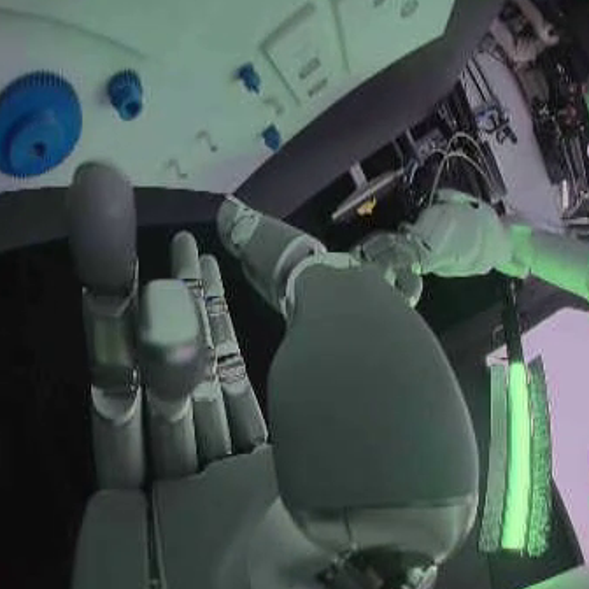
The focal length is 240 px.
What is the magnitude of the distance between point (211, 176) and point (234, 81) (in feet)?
0.454

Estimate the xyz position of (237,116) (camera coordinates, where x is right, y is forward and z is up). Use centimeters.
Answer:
(-5.8, 22.3, 15.4)

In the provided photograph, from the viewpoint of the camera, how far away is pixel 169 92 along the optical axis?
0.143 meters

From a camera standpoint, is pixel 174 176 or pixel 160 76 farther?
pixel 174 176

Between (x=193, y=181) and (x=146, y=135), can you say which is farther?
(x=193, y=181)

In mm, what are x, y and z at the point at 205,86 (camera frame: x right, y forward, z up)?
(-71, 162, 142)

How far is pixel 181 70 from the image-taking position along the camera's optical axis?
13.4 centimetres

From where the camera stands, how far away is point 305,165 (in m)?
0.479

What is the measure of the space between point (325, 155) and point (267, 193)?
14.4cm

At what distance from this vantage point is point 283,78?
19.8cm

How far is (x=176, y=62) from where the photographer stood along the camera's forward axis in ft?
0.408

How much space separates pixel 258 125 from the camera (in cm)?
25.9

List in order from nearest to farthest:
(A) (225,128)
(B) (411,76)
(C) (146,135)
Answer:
(C) (146,135) < (A) (225,128) < (B) (411,76)

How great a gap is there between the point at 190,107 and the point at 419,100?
1.698ft

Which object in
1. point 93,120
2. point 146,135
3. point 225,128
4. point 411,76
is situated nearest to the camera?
point 93,120

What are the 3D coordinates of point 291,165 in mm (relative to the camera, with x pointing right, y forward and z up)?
(-3, 439, 202)

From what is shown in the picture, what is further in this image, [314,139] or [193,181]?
[314,139]

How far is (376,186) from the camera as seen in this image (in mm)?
1570

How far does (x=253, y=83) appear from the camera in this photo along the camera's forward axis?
0.172m

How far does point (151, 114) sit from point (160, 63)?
4.2cm

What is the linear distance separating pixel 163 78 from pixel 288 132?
0.698ft

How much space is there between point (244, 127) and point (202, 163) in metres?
0.063

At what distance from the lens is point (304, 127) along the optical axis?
1.064 ft
